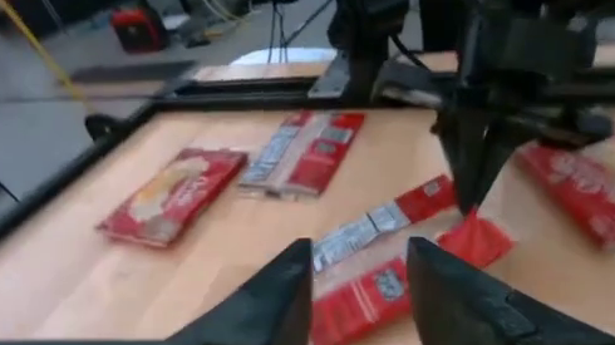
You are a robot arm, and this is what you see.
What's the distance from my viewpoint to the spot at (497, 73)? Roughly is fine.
27 cm

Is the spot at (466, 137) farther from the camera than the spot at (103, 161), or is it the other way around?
the spot at (103, 161)

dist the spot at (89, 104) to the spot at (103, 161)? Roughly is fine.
321 cm

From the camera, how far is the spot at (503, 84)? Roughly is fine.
28 cm

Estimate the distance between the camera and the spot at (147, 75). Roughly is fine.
366 cm

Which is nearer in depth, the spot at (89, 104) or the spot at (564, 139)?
the spot at (564, 139)

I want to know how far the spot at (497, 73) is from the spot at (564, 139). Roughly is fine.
9 cm

